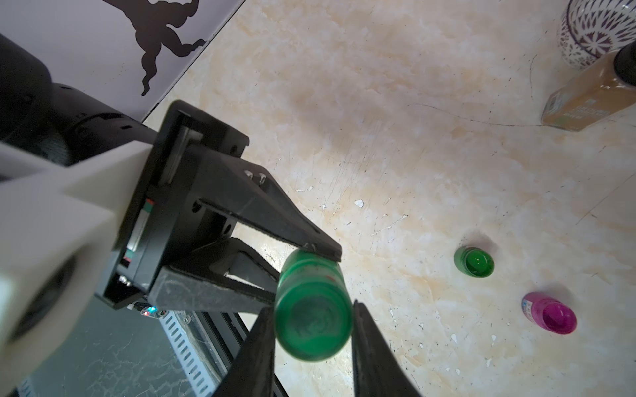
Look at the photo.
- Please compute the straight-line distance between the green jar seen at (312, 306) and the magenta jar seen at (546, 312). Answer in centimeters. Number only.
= 31.4
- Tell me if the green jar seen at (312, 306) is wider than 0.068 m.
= no
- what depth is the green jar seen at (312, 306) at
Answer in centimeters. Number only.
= 8.7
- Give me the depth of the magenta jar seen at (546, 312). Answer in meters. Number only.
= 0.244
